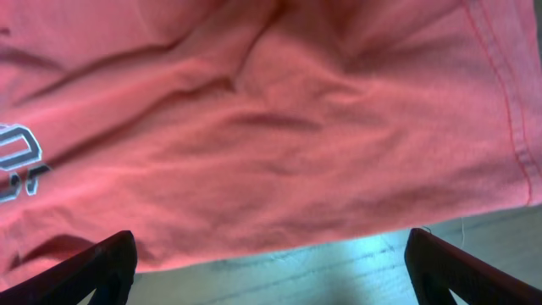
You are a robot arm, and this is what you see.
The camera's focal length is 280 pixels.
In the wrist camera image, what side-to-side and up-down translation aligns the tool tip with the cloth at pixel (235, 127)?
You'd go 0.023m left and 0.009m up.
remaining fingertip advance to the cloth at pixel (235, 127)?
That'd be 0.103m.
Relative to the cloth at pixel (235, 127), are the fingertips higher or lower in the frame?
In the frame, the fingertips appear lower than the cloth at pixel (235, 127).
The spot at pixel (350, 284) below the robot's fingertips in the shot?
Yes.
